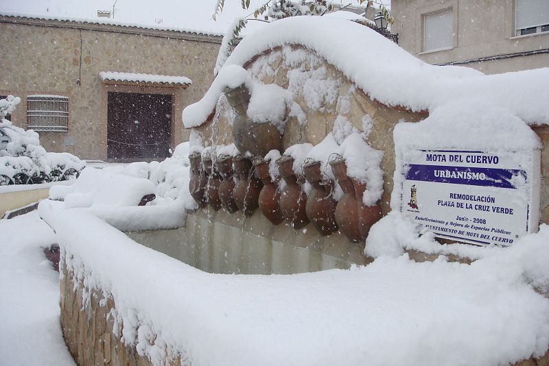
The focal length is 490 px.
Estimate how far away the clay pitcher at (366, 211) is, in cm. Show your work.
Edge pixels: (354, 179), (363, 240)
Real size: about 24.8 cm
Size in pixels = sqrt((363 - 354)^2 + (240 - 179)^2) = 62 px
Depth = focal length * real size / size in pixels = 490 * 24.8 / 62 = 196.0 cm
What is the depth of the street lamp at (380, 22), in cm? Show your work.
Edge pixels: (376, 13), (385, 29)
Real size: about 32.1 cm
Size in pixels = sqrt((385 - 376)^2 + (29 - 13)^2) = 18 px
Depth = focal length * real size / size in pixels = 490 * 32.1 / 18 = 873.8 cm
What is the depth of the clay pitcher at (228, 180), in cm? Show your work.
Edge pixels: (223, 155), (230, 212)
Real size: about 35.9 cm
Size in pixels = sqrt((230 - 223)^2 + (212 - 155)^2) = 57 px
Depth = focal length * real size / size in pixels = 490 * 35.9 / 57 = 308.6 cm
